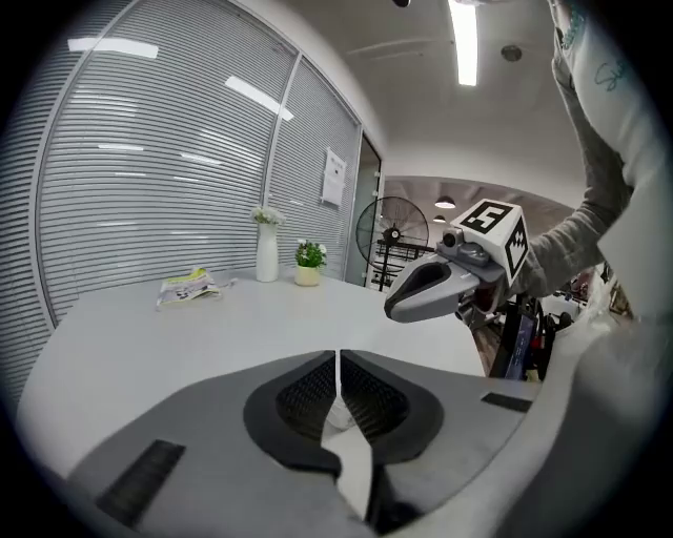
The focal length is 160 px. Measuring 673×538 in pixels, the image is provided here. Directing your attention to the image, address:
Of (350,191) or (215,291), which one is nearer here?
(215,291)

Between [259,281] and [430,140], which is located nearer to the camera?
[259,281]

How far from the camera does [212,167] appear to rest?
565 millimetres

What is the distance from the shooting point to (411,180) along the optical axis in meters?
2.451

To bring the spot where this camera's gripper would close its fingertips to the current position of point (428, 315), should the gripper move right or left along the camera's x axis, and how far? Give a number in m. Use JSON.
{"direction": "right", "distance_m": 0.084}

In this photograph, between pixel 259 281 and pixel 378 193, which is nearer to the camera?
pixel 259 281

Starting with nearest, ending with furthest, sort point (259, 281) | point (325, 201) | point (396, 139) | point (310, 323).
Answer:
1. point (310, 323)
2. point (259, 281)
3. point (325, 201)
4. point (396, 139)

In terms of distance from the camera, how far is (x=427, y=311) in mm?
145

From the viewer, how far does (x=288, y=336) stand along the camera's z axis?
308 mm

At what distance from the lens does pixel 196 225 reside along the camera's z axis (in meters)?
0.576

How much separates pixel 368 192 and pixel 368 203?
189 mm

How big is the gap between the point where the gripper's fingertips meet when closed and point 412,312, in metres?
0.079

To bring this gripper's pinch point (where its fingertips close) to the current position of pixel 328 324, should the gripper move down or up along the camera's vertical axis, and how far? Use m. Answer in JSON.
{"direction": "down", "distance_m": 0.083}

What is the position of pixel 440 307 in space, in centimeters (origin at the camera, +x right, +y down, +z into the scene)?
(10.2, 3.9, 14.1)

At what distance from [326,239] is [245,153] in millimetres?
995

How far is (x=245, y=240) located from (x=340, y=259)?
1163 mm

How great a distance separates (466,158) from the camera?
5.836 feet

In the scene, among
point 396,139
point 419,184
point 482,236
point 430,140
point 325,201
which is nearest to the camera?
point 482,236

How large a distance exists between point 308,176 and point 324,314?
3.697 ft

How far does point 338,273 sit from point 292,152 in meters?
1.324

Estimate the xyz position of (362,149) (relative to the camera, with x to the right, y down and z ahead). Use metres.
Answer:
(0.357, -1.778, 2.015)

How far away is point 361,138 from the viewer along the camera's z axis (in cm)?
158.7

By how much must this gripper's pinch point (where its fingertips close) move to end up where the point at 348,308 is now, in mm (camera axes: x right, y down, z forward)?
(24, 69, 369)

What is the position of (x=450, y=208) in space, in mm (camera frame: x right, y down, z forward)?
(2668, -1438, 3168)

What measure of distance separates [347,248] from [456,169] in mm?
2196

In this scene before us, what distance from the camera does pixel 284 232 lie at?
3.505ft

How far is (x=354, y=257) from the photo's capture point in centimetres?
278.6
